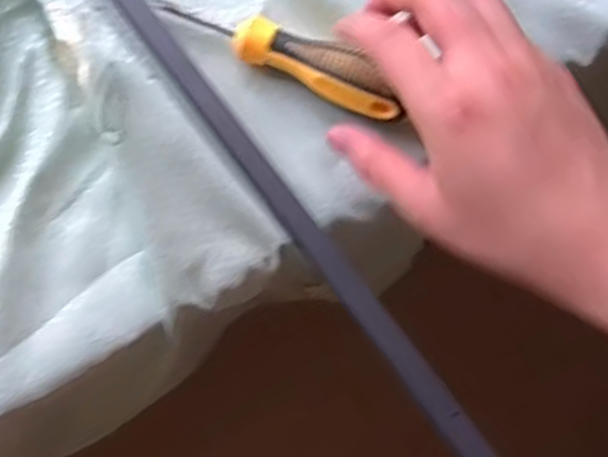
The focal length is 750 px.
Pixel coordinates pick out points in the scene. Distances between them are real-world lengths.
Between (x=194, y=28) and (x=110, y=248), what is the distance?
13.1 cm

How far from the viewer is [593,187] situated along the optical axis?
31.5 centimetres

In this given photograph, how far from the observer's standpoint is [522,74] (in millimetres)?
318

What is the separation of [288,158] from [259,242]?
0.173 ft

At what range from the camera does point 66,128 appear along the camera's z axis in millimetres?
402

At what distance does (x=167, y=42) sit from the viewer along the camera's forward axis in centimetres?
40.8

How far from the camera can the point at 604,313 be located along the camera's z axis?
1.047 feet

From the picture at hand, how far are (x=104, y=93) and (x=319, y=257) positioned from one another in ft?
0.463

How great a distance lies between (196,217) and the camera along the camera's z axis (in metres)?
0.395

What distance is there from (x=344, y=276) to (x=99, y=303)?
12.9 cm

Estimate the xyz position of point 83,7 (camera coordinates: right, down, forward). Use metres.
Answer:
(-0.120, -0.120, 0.391)

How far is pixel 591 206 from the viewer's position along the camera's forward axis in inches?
12.29

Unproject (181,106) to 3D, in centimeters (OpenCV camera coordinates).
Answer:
(-6.7, -6.6, 39.9)

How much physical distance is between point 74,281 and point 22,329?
36 mm

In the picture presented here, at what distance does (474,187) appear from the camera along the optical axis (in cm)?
31.6

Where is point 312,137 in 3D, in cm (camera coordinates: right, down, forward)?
(0.4, -5.1, 41.9)

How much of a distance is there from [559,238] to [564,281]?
0.019 metres

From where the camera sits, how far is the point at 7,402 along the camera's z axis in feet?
1.233
